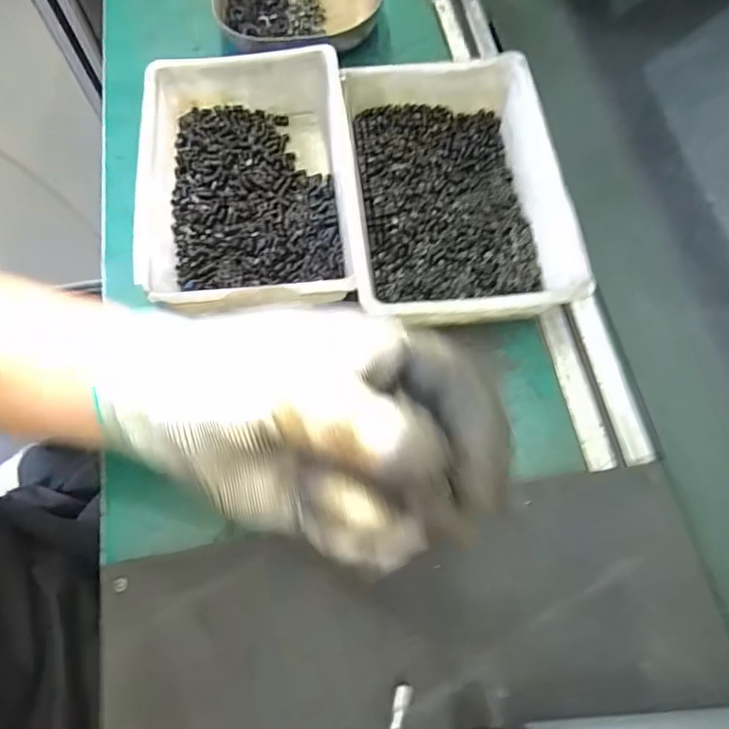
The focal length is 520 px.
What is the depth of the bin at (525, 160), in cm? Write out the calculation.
Edge pixels: (471, 60), (469, 323)
Real size: about 18.3 cm
Size in pixels = sqrt((471 - 469)^2 + (323 - 60)^2) = 263 px
Depth = focal length * real size / size in pixels = 520 * 18.3 / 263 = 36.2 cm
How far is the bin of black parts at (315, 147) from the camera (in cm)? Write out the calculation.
Edge pixels: (247, 54), (247, 307)
Real size: about 17.9 cm
Size in pixels = 307 - 54 = 253 px
Depth = focal length * real size / size in pixels = 520 * 17.9 / 253 = 36.8 cm
